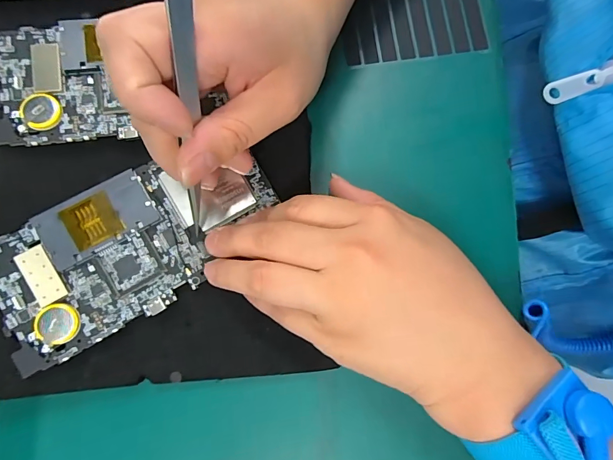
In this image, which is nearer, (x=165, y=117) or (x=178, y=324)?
(x=165, y=117)

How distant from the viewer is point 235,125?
6.37 inches

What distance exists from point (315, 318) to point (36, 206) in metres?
0.165

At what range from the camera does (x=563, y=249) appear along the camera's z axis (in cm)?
27.8

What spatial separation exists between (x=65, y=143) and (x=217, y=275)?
11.3 centimetres

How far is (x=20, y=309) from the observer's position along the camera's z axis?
195 millimetres

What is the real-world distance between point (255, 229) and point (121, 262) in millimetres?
81

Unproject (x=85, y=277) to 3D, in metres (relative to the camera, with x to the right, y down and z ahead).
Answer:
(-0.116, 0.025, 0.202)

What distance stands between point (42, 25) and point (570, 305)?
413 millimetres

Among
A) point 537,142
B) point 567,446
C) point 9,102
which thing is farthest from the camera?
point 537,142

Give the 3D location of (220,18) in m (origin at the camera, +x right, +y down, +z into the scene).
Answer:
(-0.032, -0.079, 0.142)

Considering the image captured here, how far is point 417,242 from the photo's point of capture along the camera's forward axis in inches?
6.47

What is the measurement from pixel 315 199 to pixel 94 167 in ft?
0.437

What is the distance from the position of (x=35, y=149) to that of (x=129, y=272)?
85 millimetres

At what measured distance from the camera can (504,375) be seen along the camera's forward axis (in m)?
0.149

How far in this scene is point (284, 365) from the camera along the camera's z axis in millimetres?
208

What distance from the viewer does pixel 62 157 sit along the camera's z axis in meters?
0.215

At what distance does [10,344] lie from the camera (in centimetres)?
19.3

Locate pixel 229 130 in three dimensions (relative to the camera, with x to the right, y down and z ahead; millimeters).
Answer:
(-32, -42, 160)

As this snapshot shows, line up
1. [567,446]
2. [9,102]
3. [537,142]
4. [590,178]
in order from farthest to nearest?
[537,142]
[9,102]
[590,178]
[567,446]

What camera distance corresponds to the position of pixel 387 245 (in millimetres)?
158

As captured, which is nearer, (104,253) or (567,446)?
(567,446)

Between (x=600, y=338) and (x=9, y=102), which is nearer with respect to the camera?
(x=9, y=102)
